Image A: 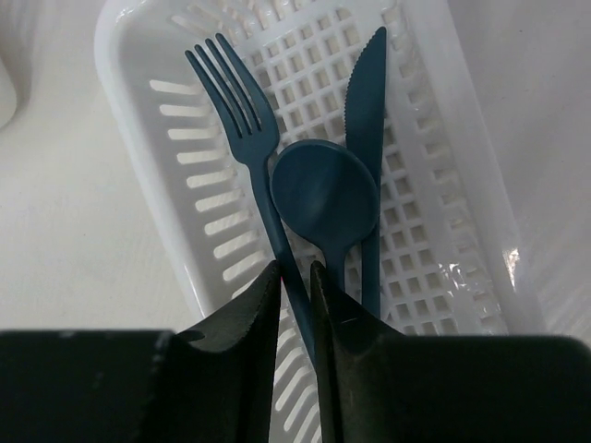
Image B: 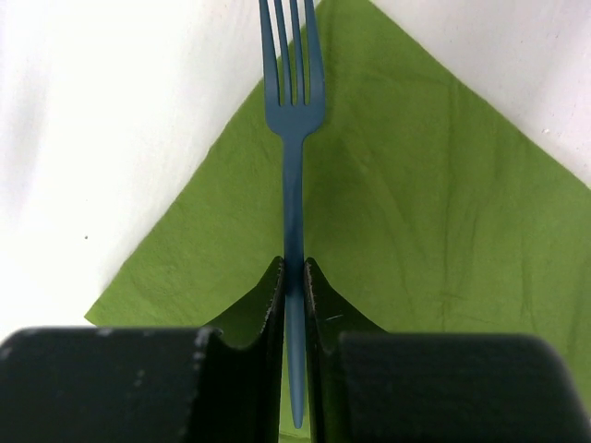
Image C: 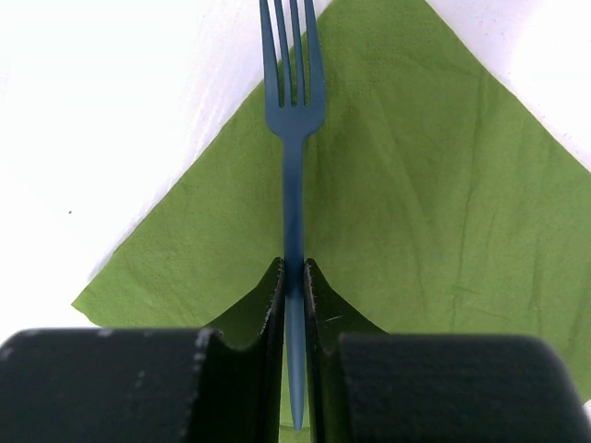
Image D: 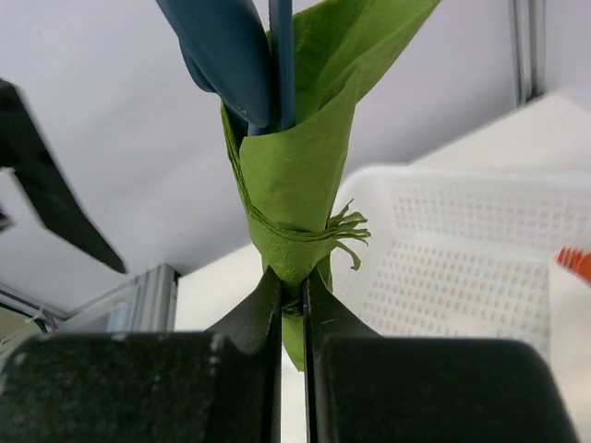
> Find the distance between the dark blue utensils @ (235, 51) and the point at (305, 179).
3.9 cm
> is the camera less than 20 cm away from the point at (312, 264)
yes
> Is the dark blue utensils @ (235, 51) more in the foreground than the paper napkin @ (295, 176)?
yes
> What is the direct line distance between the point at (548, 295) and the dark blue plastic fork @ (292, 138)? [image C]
12.8 cm
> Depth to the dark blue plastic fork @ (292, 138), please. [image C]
14.0 cm
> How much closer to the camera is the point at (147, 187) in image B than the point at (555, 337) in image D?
14.5 cm
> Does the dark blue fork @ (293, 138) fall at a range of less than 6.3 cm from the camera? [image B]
no
